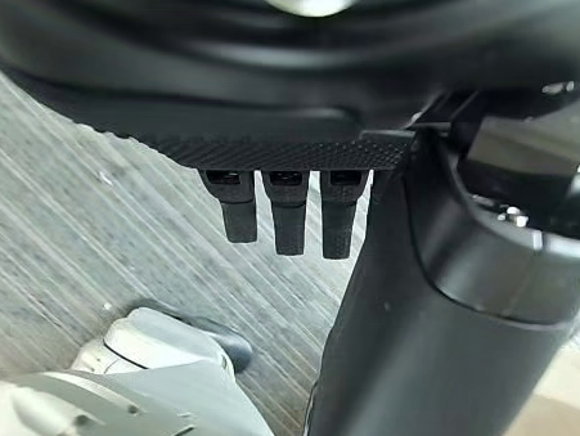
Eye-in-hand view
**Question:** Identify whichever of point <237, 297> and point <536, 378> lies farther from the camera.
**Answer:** point <237, 297>

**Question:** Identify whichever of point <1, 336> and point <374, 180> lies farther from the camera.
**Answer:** point <1, 336>

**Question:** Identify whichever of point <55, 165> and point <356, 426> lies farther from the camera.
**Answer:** point <55, 165>

